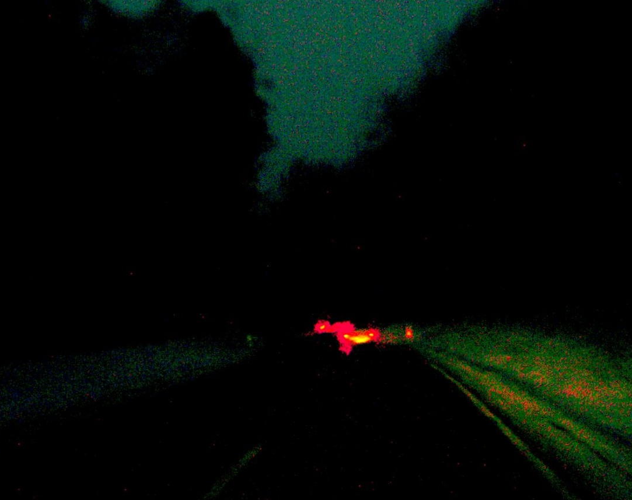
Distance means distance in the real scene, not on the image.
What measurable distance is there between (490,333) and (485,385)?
1107 centimetres

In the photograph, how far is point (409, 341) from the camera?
99.5 feet

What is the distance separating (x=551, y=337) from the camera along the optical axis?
46.7 ft

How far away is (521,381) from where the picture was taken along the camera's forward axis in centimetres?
1131

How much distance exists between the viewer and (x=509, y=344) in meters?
16.9

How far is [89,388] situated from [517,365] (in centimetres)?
957

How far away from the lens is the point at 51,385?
11929mm

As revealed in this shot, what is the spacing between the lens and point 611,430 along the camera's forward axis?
6.25m

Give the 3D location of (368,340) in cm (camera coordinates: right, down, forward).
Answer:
(248, 430, 2691)

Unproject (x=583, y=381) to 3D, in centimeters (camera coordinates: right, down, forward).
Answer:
(476, 229, 944)

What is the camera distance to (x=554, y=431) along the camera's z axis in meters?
6.41

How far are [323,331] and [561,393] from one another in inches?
1418

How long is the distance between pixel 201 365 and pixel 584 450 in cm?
1411

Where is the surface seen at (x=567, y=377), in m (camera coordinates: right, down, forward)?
(4.79, 2.38, 10.16)

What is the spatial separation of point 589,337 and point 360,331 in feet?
52.0

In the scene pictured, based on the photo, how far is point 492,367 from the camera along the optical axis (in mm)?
13907

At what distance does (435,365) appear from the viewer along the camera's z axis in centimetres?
1588
